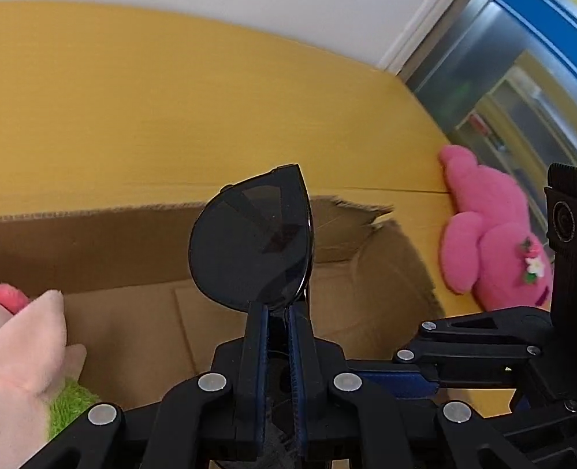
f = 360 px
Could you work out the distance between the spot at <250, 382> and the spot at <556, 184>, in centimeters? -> Close to 13.2cm.
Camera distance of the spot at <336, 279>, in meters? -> 0.327m.
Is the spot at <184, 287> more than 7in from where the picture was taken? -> Yes.
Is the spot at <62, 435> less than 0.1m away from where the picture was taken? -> Yes.
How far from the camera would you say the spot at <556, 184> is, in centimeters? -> Roughly 11.1cm from the viewpoint.
